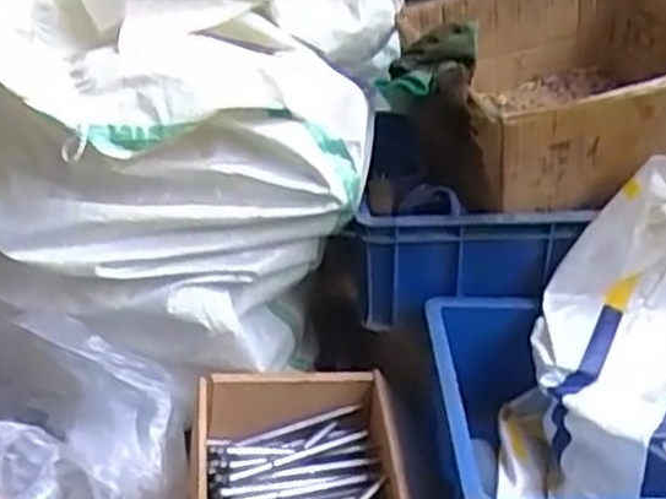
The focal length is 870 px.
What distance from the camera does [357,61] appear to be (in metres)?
1.046

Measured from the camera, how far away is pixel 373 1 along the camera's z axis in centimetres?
100.5

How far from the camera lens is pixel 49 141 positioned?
2.819 ft

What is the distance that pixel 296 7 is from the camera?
964 millimetres

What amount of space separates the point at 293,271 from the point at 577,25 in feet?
1.566

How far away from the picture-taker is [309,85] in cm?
89.4

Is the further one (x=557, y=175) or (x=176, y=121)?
(x=557, y=175)

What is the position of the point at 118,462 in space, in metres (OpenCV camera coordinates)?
(-0.209, 0.207, 0.853)

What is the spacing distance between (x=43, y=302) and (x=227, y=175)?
227 mm

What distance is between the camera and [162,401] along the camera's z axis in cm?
88.7

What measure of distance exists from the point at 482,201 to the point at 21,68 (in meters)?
0.484

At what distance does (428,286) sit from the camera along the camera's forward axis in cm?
95.3

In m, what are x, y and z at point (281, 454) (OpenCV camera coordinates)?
(-0.052, 0.205, 0.886)

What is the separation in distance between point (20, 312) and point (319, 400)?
327 millimetres

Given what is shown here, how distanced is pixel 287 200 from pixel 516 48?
42.1cm

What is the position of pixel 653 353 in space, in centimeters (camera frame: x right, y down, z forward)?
(31.4, 10.2, 87.7)

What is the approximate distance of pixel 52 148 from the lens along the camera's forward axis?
86.0cm

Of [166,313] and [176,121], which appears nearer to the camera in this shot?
[176,121]

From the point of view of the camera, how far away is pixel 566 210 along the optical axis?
894 mm

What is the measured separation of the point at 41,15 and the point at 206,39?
0.159m

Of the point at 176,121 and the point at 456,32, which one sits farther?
the point at 456,32
